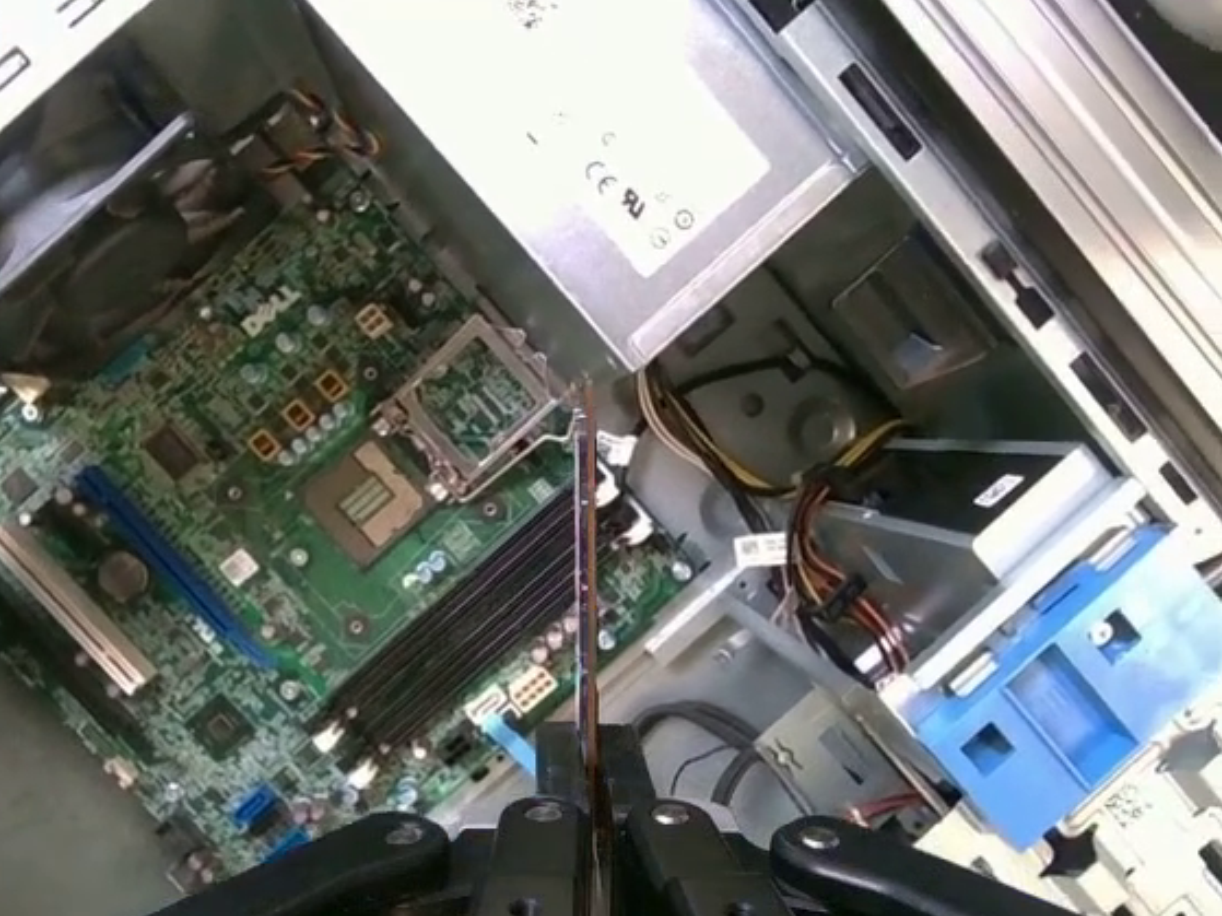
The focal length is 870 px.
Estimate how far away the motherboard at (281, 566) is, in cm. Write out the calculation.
Real size ≈ 24.9 cm
Endpoints: (81, 740), (529, 352)
Apparent size = sqrt((529 - 81)^2 + (740 - 352)^2) = 593 px
Depth = focal length * real size / apparent size = 870 * 24.9 / 593 = 36.5 cm
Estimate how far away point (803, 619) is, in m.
0.36
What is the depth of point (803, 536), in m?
0.34
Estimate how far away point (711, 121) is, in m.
0.22
